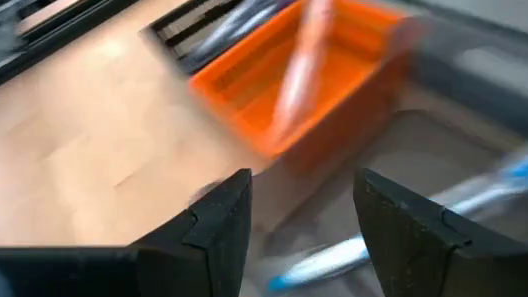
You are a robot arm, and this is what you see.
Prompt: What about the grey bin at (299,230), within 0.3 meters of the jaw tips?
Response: Yes.

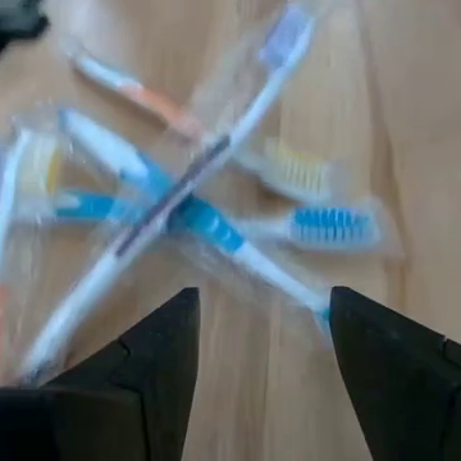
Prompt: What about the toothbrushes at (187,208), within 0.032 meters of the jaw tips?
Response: No.

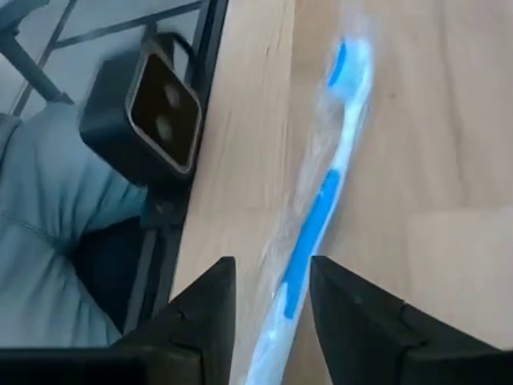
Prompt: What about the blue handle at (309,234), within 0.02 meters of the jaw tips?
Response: No.

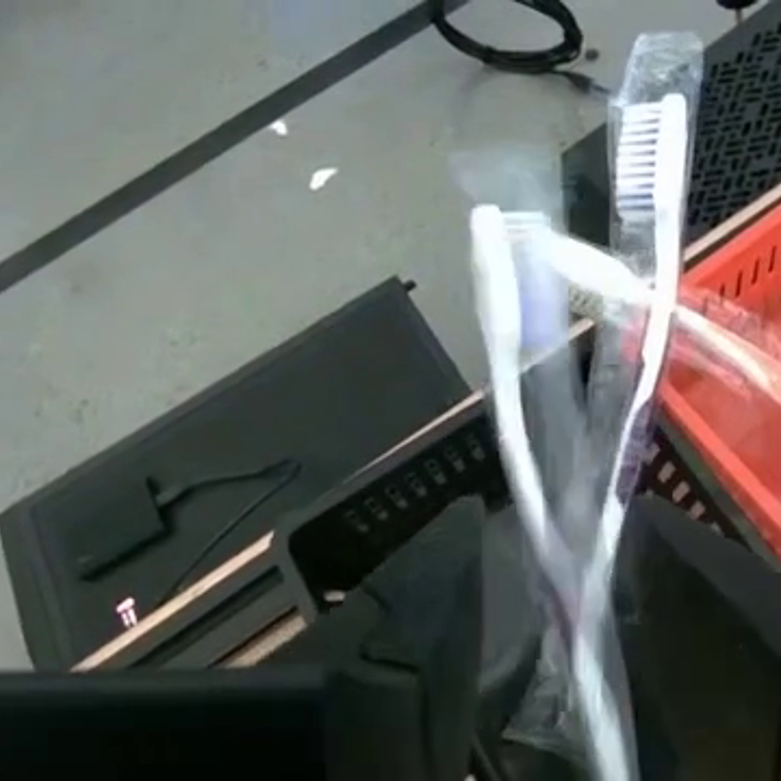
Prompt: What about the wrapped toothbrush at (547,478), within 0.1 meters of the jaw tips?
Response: Yes.

